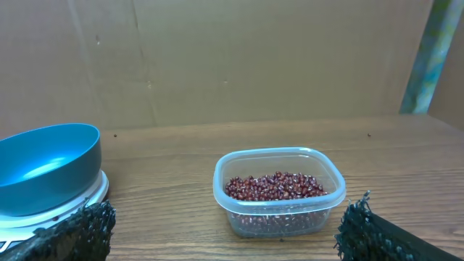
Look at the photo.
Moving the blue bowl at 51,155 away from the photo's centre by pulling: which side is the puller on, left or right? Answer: left
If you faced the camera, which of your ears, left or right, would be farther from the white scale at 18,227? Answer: left
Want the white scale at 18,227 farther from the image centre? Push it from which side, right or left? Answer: right
